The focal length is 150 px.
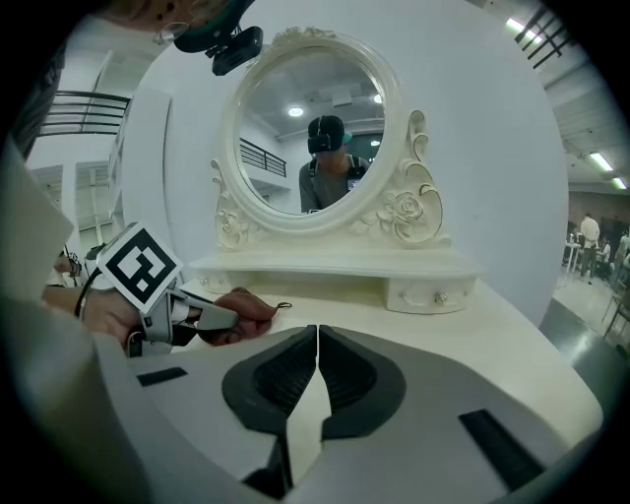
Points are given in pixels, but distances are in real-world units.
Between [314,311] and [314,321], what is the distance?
0.030 m

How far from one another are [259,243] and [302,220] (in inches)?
6.57

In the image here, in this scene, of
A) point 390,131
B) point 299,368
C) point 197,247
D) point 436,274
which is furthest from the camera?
point 197,247

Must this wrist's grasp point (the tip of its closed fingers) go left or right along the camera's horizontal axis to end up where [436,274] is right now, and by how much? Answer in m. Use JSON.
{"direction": "right", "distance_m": 0.188}

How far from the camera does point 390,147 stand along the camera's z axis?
269mm

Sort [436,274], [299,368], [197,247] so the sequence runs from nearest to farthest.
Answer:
1. [299,368]
2. [436,274]
3. [197,247]

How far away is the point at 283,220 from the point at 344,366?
0.351m

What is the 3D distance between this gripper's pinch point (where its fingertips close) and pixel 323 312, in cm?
19.1

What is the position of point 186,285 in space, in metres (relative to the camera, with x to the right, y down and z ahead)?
(-0.491, 0.125, 0.443)

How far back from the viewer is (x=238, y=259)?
381 mm

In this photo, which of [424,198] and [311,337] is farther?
[424,198]

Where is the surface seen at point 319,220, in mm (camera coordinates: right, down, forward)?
(3, -78, 349)

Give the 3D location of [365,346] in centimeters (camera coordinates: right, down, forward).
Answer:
(2.7, 5.3, 7.4)

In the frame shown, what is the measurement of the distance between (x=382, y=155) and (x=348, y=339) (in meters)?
0.358

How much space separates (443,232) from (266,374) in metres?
0.395

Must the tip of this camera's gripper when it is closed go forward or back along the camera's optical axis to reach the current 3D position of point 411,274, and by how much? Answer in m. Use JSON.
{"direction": "forward", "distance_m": 0.102}

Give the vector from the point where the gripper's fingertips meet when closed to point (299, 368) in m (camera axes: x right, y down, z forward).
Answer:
(-0.005, 0.020, -0.027)

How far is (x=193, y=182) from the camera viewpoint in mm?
505

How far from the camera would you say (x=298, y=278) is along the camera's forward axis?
1.339 ft

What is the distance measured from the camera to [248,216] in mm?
404

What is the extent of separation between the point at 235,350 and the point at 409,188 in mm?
377

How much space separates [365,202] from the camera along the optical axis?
1.023 feet

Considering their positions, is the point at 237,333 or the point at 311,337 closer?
the point at 311,337

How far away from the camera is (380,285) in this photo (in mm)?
338

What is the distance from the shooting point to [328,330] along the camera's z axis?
3.83 inches

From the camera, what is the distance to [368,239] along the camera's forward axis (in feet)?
1.115

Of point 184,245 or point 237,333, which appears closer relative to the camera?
point 237,333
